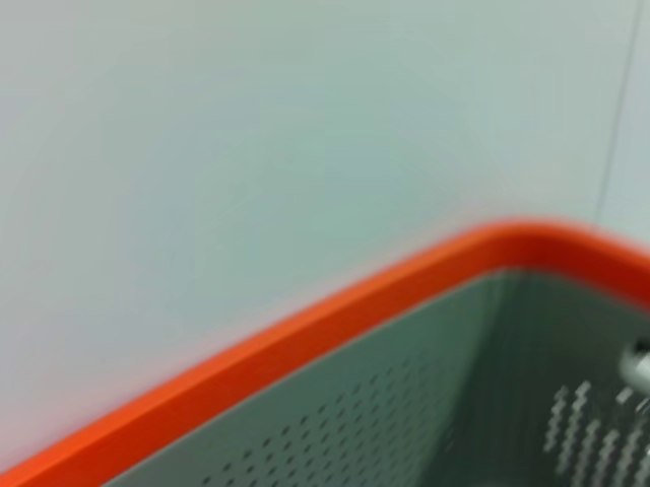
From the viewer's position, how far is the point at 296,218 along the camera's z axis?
246mm

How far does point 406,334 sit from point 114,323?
0.471 feet

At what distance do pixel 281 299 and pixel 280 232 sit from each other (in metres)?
0.032

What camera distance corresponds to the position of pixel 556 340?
321mm

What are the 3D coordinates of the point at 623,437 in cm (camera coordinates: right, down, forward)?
(15.3, 9.6, 31.4)

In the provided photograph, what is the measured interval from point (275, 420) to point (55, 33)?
0.594ft

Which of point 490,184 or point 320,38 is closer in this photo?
point 320,38

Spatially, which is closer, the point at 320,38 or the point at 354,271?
the point at 320,38

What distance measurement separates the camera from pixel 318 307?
265 millimetres

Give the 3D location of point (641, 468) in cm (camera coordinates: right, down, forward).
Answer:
(16.1, 11.0, 31.1)

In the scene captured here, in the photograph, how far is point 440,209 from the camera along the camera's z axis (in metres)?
0.296

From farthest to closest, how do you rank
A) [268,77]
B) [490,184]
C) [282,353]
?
[490,184] > [282,353] > [268,77]

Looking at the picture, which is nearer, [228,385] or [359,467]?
[228,385]

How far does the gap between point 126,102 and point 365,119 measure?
95 millimetres

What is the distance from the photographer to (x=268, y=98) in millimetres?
214

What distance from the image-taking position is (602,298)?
0.974 ft

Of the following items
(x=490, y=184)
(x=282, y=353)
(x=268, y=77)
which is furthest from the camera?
(x=490, y=184)

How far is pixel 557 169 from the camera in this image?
332mm

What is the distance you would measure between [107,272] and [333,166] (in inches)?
3.71

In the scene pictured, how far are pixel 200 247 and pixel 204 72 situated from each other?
0.063 metres

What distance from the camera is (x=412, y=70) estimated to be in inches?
9.71

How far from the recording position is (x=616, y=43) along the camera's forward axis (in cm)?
31.9

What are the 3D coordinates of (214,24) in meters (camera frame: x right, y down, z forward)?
(-0.032, -0.068, 0.191)
